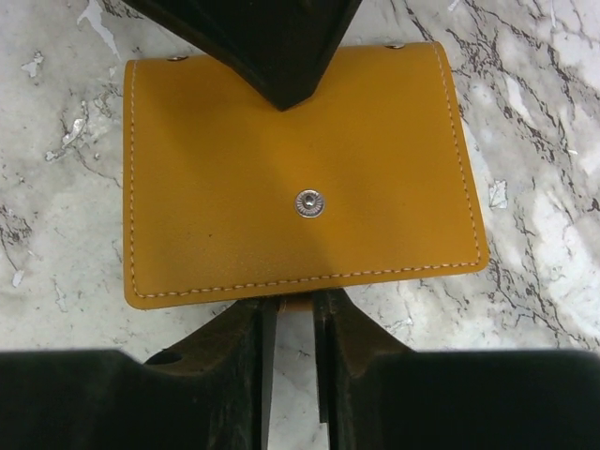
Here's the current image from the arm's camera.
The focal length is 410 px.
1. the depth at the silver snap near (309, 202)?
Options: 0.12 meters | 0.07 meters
0.12 meters
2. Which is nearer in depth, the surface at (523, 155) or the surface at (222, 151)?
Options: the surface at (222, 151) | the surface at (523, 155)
the surface at (222, 151)
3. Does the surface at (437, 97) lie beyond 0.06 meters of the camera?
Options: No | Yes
Yes
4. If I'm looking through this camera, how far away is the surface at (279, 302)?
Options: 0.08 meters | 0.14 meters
0.14 meters
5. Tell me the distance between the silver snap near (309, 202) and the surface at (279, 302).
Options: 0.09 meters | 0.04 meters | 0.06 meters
0.04 meters
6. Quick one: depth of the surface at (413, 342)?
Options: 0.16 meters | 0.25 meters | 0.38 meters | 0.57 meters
0.16 meters
